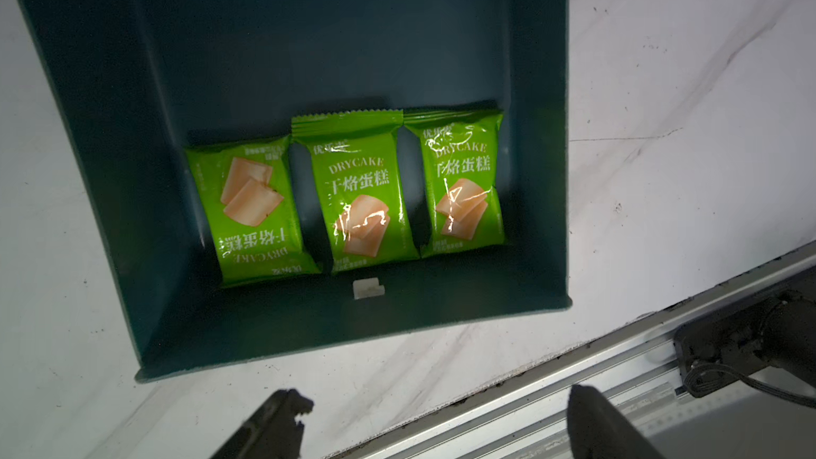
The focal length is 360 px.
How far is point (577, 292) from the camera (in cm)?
30.7
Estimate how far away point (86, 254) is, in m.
0.24
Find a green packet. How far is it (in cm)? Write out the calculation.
Location: (349, 140)
Opposite edges: (346, 112), (362, 266)
Size in pixels = √((362 − 346)² + (266 − 112)²) = 155 px
Physical size ≈ 9.4 cm
Distance = focal length × physical size / size in pixels = 360 × 9.4 / 155 = 21.8 cm
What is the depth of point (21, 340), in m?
0.25
